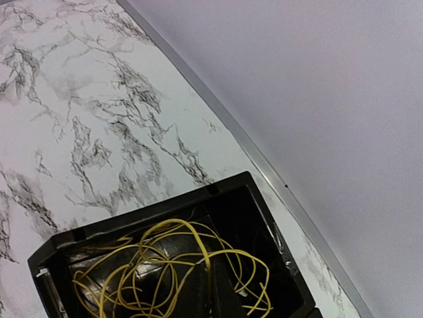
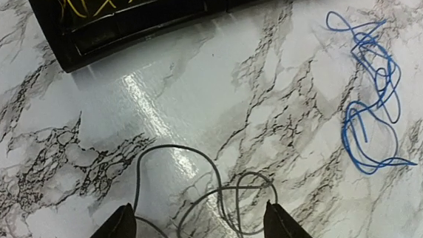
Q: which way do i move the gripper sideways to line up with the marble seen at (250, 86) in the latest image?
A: right
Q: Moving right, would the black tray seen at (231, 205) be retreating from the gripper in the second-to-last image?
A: yes
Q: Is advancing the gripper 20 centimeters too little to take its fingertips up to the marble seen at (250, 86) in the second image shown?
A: no
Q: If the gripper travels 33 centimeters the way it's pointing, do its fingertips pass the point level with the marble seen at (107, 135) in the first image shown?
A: yes
